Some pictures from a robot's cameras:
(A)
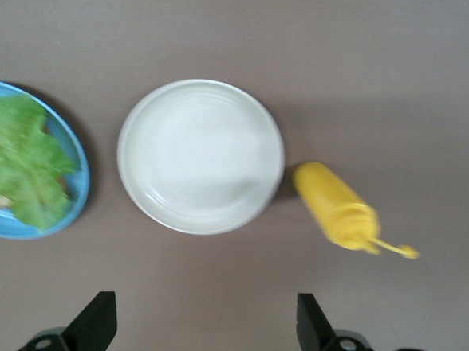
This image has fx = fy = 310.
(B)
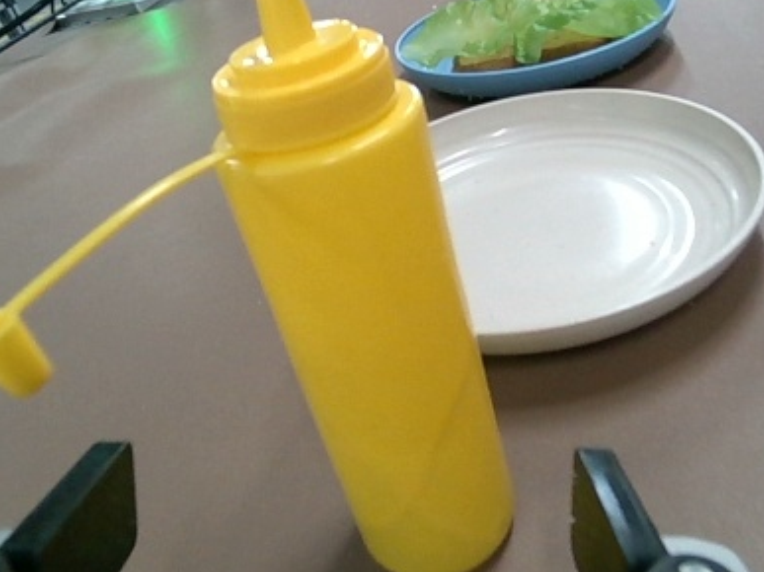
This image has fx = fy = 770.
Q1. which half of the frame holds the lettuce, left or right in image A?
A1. left

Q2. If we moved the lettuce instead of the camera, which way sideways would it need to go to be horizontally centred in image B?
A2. left

